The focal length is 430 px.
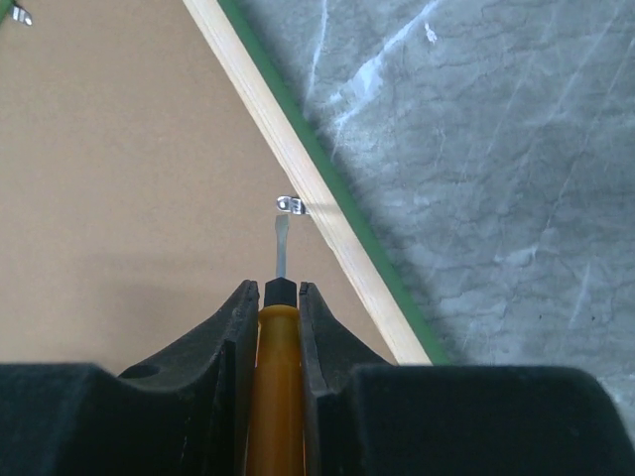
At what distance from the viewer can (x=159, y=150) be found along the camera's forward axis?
0.785 feet

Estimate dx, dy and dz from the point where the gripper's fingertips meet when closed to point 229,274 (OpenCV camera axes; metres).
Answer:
(-0.036, 0.002, 0.093)

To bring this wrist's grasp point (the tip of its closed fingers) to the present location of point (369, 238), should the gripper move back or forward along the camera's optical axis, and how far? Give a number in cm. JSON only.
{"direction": "forward", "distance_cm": 6.0}

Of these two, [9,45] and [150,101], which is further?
[9,45]

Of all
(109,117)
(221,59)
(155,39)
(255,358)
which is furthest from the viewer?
(109,117)

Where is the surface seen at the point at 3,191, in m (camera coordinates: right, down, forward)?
(-0.229, -0.034, 0.300)

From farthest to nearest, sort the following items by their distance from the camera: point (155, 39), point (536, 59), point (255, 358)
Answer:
1. point (155, 39)
2. point (536, 59)
3. point (255, 358)

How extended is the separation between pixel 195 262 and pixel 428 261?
0.130 m

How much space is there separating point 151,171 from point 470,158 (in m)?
0.172

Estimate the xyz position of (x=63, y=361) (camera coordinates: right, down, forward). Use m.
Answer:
(-0.197, 0.096, 0.322)

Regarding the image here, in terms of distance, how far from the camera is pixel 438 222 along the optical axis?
0.660 feet

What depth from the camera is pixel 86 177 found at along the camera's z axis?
0.868 ft

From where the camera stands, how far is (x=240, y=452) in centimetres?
9.1

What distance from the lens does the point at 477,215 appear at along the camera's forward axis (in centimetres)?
19.4

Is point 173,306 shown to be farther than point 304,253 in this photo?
Yes

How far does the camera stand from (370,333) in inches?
8.86

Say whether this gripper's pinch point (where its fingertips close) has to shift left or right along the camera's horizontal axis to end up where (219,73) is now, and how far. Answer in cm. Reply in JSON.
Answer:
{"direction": "left", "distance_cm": 3.6}

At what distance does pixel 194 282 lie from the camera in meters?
0.253

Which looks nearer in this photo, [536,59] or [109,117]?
[536,59]

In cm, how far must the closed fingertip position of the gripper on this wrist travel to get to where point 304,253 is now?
7.7

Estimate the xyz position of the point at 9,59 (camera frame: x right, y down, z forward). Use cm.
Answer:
(-20.0, -11.6, 26.6)

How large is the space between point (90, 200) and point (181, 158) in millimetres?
80

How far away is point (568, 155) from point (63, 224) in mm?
294

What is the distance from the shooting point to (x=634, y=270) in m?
0.177

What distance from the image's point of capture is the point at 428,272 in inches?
8.23

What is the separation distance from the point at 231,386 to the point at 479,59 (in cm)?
16.3

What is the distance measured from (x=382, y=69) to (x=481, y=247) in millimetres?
91
